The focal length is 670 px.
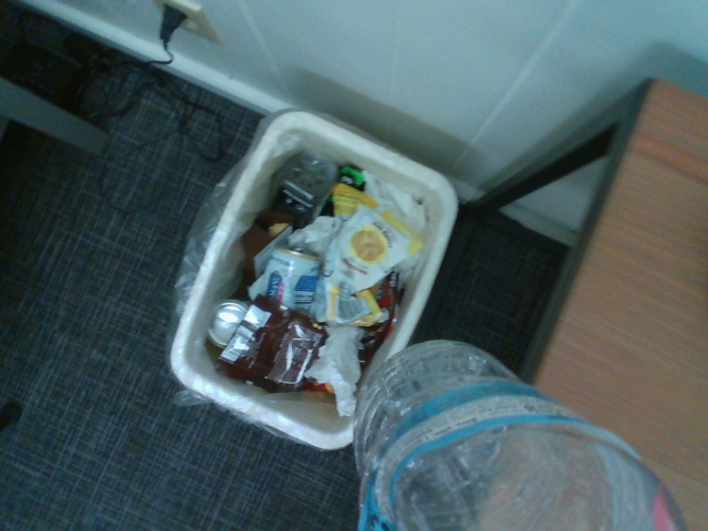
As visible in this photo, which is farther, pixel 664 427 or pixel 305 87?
pixel 305 87

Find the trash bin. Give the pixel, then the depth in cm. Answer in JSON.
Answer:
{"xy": [435, 210], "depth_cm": 73.2}

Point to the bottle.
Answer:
(510, 454)

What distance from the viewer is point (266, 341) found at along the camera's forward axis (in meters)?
0.735

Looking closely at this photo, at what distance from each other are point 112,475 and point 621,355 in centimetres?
94.2

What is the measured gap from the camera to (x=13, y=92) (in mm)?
831

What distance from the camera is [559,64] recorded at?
0.481m

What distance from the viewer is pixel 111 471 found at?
1.070 m

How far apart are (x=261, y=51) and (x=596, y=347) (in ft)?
1.900

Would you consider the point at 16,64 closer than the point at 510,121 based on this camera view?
No

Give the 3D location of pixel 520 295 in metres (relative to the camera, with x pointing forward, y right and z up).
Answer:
(1.057, 0.259, -0.057)

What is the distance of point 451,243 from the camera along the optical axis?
103.3cm

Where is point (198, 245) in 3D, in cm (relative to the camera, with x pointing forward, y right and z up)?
(69.6, -16.3, 1.5)

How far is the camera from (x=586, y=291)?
1.118 feet

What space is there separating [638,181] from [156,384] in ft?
2.917

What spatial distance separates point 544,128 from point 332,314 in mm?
287

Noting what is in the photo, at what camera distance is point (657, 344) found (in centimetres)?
33.9

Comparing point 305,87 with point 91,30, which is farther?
point 91,30

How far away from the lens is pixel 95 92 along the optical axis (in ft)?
3.498
